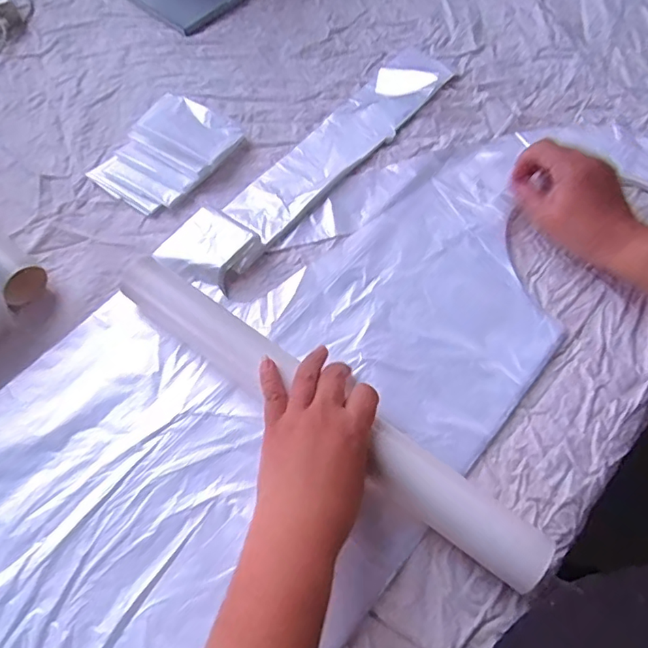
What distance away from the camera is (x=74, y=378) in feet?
1.344

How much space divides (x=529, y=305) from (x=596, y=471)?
13.7 cm

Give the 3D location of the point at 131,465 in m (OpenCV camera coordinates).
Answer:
(-0.139, 0.102, 0.377)

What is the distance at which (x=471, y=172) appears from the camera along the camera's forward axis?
0.492 m

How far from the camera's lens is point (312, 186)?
0.499m

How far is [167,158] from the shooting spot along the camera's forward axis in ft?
1.637

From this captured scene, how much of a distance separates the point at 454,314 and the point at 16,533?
1.182 feet

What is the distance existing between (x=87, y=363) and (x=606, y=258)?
1.383 feet

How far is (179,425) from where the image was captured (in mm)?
390

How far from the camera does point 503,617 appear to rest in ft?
1.110

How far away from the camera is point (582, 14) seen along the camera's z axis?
0.612 meters

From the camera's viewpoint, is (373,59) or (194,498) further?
(373,59)

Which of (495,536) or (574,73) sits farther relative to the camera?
(574,73)

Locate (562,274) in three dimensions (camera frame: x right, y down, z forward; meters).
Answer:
(0.208, -0.043, 0.456)

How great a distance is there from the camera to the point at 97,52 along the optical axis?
0.602m

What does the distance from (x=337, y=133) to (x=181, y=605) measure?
0.434 m

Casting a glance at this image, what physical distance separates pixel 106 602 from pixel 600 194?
0.458 metres

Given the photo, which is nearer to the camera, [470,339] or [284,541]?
[284,541]

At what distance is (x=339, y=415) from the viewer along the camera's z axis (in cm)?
33.6

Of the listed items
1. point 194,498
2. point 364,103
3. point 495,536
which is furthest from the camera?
point 364,103

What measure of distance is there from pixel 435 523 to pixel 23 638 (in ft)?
0.882

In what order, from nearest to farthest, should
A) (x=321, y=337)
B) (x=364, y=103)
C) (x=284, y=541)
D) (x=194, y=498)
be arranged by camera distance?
1. (x=284, y=541)
2. (x=194, y=498)
3. (x=321, y=337)
4. (x=364, y=103)

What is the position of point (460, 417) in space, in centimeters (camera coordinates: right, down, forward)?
(10.3, 7.1, 39.4)
